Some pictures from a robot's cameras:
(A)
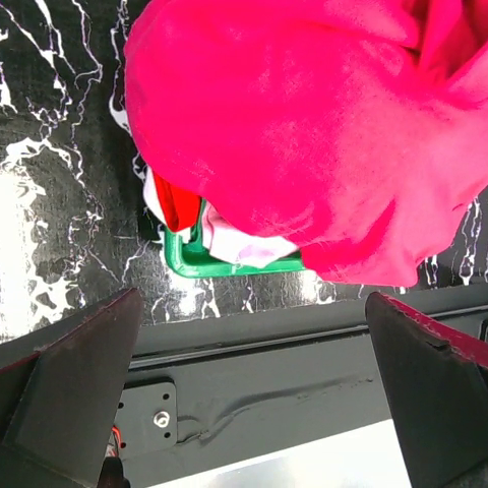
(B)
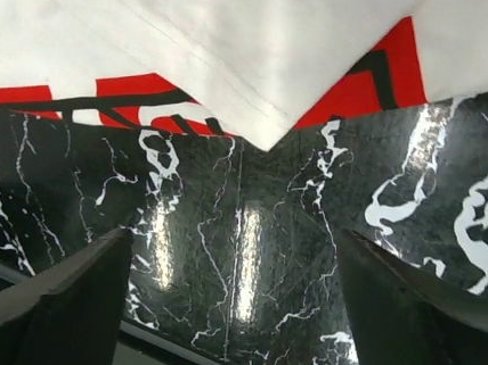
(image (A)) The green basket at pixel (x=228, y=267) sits 161 mm from the gripper's fingertips.
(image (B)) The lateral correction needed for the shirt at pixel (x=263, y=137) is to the right.
